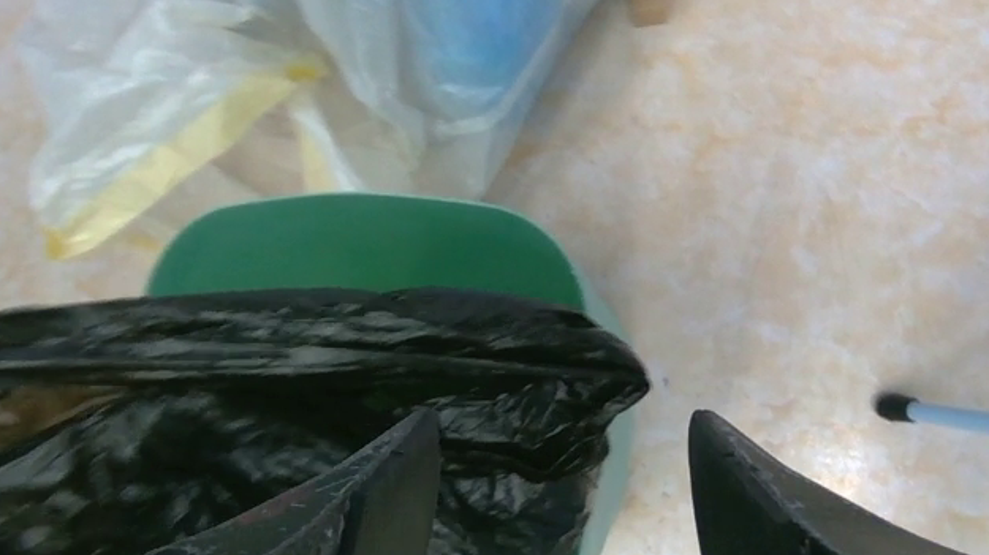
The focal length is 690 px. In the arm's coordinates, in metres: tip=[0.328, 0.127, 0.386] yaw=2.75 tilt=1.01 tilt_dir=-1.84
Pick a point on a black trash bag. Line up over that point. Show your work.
Black trash bag: at (209, 394)
Going straight down, the gripper lands at: (598, 421)
Gap right in the picture ≈ -0.113 m
Gap up in the picture ≈ 0.007 m
Picture right, in the arm's axes = (cos(yaw), sin(yaw)) = (cos(2.75), sin(2.75)) = (-0.924, 0.382)
Picture up, in the arm's axes = (-sin(yaw), cos(yaw)) = (-0.382, -0.924)
Move = gap right * picture right + gap up * picture up = -0.113 * (-0.924, 0.382) + 0.007 * (-0.382, -0.924) = (0.102, -0.050) m
Goal = tip + move = (0.328, 0.127) + (0.102, -0.050) = (0.430, 0.077) m
Distance to move = sqrt(0.102^2 + (-0.050)^2) = 0.114 m
Lined up already (within 0.02 m)? 0.114 >= 0.02, so no
